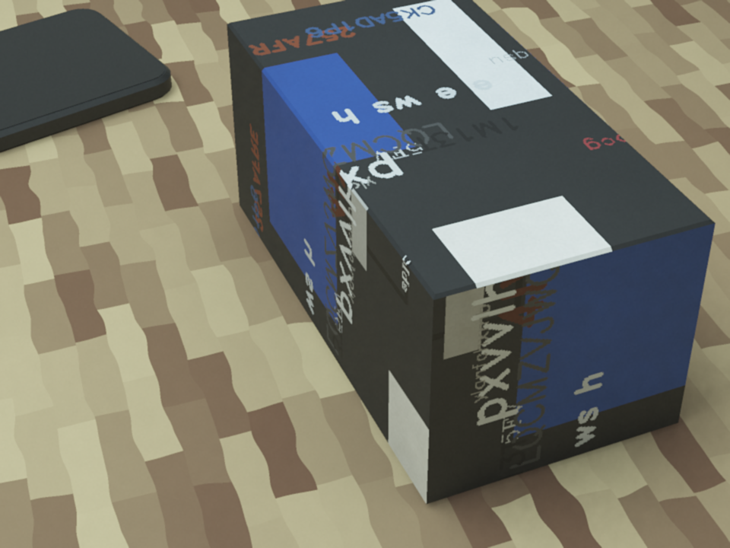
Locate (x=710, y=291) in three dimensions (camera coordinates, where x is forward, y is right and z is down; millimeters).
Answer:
(403, 101, 5)

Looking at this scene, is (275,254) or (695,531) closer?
(695,531)

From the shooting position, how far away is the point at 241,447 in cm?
35.3

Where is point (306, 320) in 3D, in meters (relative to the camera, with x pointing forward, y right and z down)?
(0.393, -0.017, 0.013)

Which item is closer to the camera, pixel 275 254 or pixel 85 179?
pixel 275 254

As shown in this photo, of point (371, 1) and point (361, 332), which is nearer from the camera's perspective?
point (361, 332)

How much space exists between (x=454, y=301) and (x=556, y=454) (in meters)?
0.066

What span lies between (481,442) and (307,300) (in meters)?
0.081

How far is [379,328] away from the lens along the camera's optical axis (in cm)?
33.6

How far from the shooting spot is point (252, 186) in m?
0.417

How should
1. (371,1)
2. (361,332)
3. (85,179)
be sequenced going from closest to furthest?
(361,332) → (371,1) → (85,179)

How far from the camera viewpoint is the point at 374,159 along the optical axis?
340mm

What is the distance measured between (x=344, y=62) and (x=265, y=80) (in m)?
0.023

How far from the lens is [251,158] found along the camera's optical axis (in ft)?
1.347

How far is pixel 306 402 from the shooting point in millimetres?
366

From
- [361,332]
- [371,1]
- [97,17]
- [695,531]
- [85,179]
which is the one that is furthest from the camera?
[97,17]

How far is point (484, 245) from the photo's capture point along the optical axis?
0.312 metres

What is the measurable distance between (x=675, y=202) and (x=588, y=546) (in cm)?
8.4

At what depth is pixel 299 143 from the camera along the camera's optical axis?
0.361 m

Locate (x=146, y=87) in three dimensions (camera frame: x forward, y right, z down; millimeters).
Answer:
(486, -77, -66)

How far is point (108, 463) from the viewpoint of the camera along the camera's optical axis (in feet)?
1.143

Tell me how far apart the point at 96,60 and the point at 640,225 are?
25.1cm

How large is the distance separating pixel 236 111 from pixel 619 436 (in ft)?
0.493
